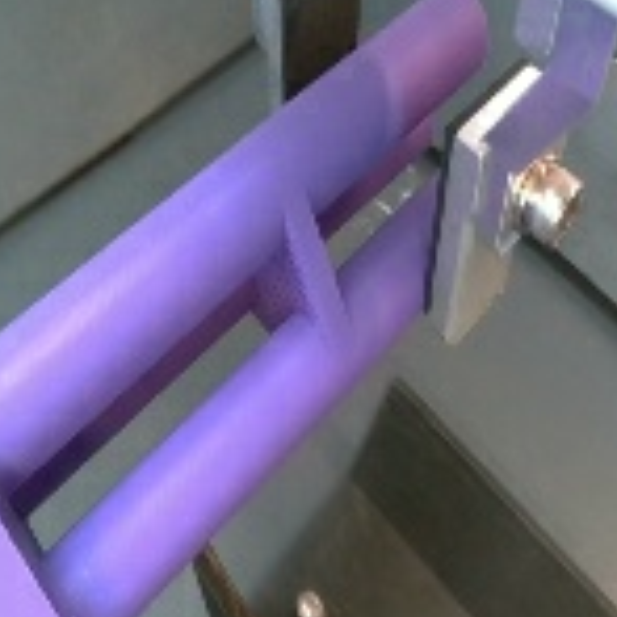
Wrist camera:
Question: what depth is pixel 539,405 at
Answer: 0.313 metres

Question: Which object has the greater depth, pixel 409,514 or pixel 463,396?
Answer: pixel 463,396

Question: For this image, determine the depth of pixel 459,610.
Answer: 0.261 metres

